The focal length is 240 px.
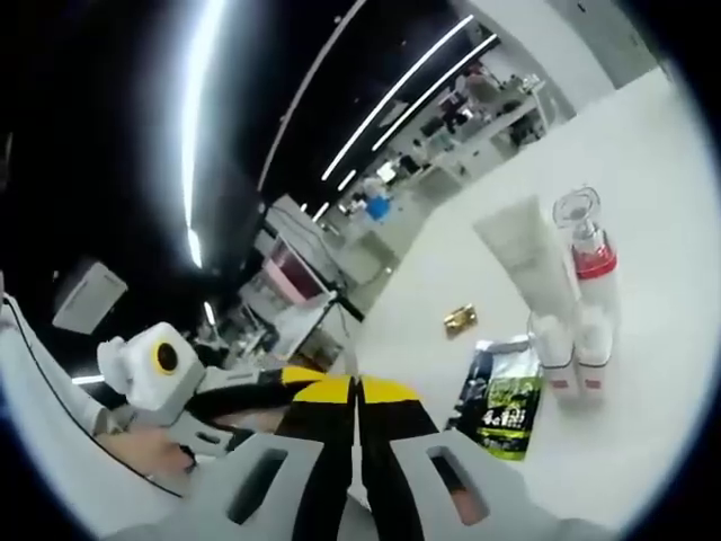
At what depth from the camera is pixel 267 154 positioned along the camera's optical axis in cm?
323.2

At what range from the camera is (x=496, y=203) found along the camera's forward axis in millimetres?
627

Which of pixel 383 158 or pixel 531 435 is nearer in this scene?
pixel 531 435

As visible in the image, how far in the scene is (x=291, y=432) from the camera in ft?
0.203

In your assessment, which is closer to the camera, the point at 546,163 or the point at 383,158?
the point at 546,163

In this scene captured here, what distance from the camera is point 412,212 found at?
8.752ft

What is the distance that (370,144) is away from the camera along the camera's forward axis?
4722mm

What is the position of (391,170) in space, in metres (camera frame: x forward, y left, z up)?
(4.826, -0.767, 2.211)

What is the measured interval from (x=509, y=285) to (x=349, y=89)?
14.028 feet

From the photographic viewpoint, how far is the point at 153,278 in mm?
2732

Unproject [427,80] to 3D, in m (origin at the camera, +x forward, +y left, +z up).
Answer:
(3.409, -1.401, 3.768)

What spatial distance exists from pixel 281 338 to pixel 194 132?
1.944 m

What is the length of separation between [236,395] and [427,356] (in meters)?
0.321

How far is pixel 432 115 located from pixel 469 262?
4668 mm

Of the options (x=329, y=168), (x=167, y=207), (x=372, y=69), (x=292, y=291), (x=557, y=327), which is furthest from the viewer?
(x=329, y=168)

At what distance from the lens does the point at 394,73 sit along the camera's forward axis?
319.7 centimetres

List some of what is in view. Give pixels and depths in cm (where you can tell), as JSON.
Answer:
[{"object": "red-collared bottle", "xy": [590, 265]}, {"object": "tube", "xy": [524, 262], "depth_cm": 14.6}]

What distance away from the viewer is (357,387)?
10.3cm
